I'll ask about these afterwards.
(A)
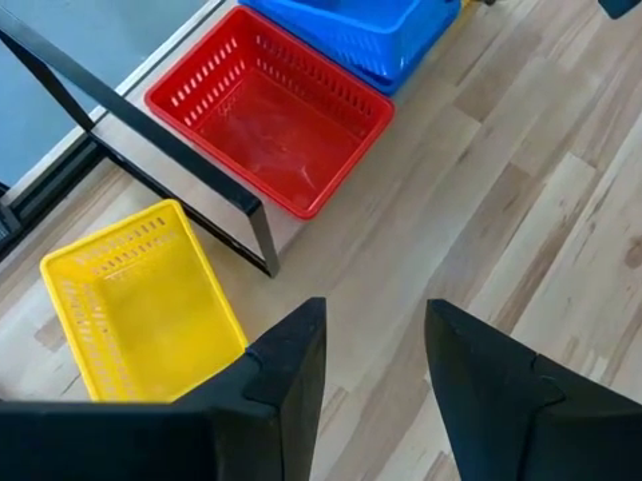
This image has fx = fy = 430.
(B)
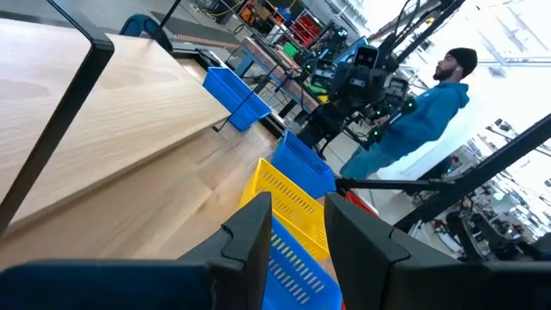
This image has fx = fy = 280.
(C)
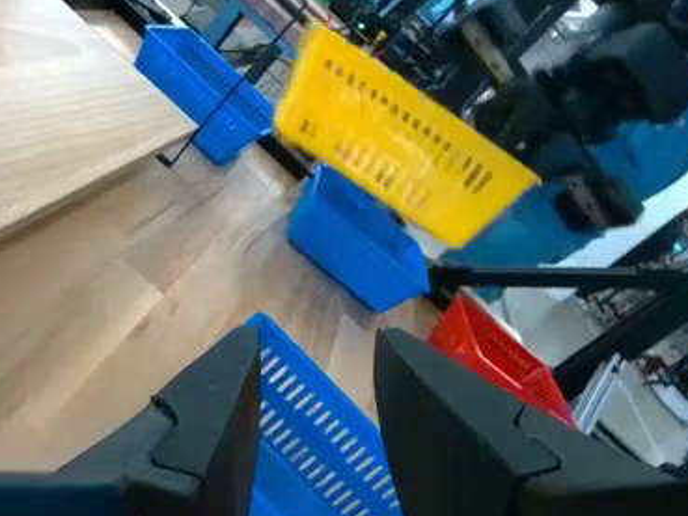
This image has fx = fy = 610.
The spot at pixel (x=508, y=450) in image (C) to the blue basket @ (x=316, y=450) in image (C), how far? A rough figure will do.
31 cm
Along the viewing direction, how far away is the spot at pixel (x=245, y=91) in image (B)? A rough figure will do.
68 cm
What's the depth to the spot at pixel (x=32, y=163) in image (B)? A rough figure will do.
13 cm
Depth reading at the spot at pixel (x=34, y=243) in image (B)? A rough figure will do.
21 cm
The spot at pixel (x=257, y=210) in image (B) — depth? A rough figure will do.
9 cm
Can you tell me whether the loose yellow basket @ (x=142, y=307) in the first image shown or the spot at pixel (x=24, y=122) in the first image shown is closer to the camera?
the loose yellow basket @ (x=142, y=307) in the first image shown
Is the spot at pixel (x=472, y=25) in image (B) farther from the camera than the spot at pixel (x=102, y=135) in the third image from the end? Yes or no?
yes
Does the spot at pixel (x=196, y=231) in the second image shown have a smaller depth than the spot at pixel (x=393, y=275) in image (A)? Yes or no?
yes
